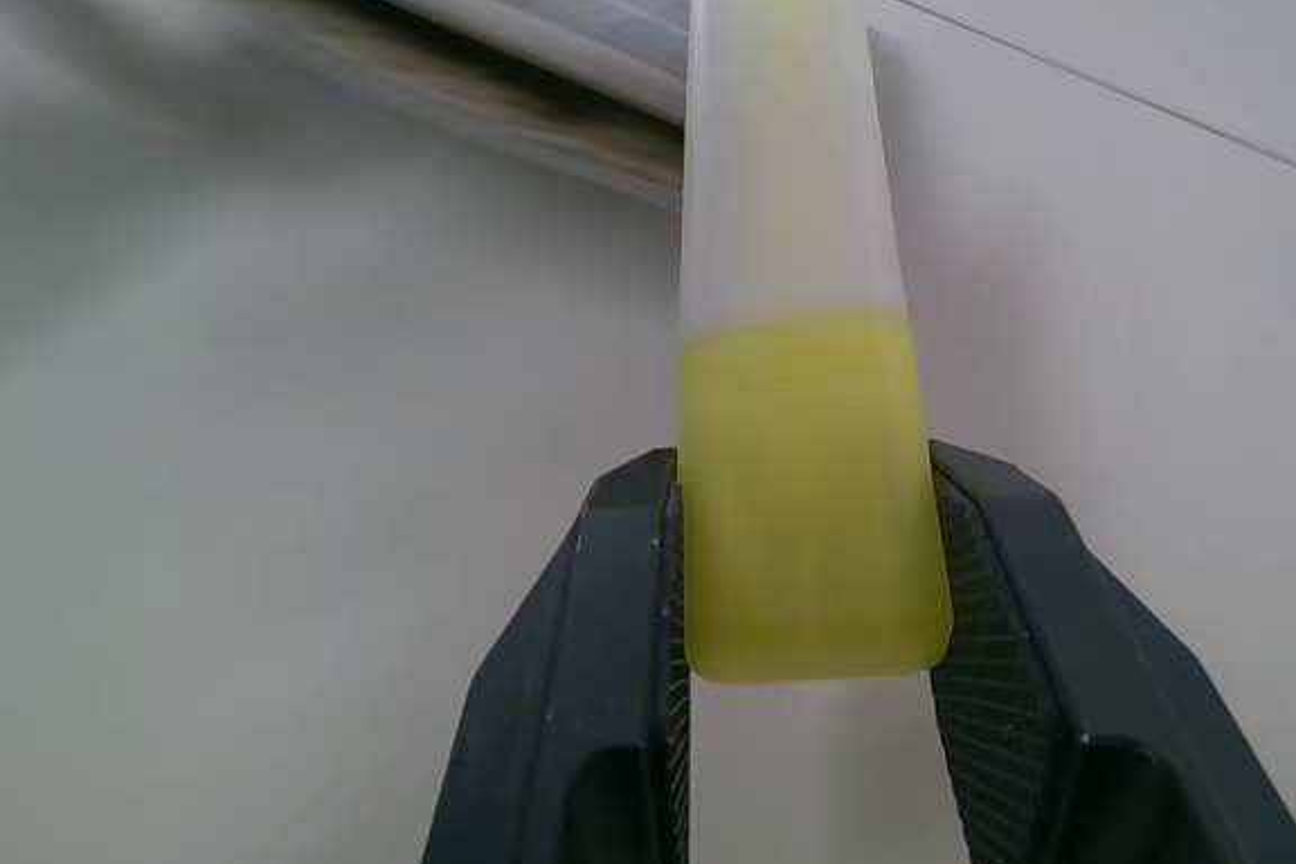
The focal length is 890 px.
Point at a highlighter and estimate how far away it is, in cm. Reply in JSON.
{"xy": [790, 313], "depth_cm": 9.5}
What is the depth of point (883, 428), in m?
0.087
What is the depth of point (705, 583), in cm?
8.3
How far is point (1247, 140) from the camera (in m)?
0.233
